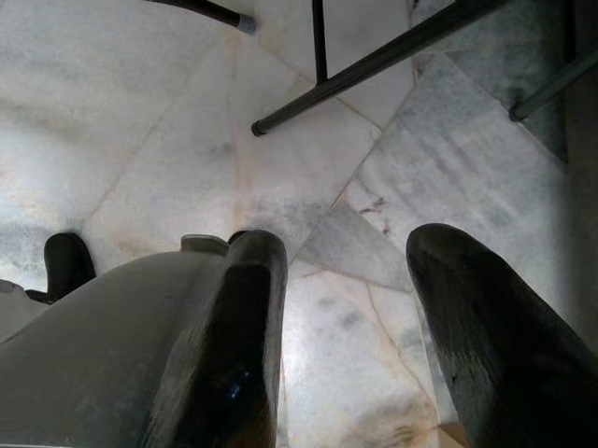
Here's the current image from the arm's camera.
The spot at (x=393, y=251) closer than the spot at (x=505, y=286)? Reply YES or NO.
NO.
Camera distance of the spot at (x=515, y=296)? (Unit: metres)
Around 0.065 metres.
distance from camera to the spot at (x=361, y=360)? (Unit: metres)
Around 0.657 metres.
